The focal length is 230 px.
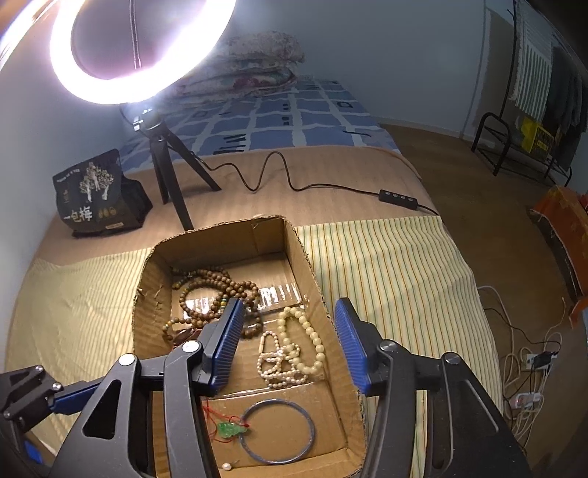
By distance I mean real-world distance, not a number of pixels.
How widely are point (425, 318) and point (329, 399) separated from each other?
0.458 ft

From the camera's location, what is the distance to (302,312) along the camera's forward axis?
0.232m

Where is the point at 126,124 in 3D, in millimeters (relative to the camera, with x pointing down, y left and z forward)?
(-530, 718, 698)

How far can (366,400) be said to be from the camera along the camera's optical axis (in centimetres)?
17.3

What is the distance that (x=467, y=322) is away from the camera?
20.6 cm

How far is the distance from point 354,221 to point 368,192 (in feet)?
0.264

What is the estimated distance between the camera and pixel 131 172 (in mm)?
502

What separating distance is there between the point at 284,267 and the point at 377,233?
13.9 centimetres

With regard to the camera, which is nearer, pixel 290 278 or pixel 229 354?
pixel 229 354

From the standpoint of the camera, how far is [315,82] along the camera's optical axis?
1049mm

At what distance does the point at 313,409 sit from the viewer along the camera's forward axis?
0.547 feet

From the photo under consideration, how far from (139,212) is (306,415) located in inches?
15.60

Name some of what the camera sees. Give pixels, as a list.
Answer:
- cream necklace [294,349]
- thin blue bangle [269,462]

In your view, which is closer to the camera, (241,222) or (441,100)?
(241,222)

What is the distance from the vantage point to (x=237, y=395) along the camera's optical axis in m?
0.179

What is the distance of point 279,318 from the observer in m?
0.228

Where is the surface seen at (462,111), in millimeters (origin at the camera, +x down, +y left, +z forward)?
(-1046, -1363, 1146)

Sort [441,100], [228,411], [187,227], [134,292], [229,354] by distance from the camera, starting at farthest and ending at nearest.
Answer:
[441,100] → [187,227] → [134,292] → [228,411] → [229,354]
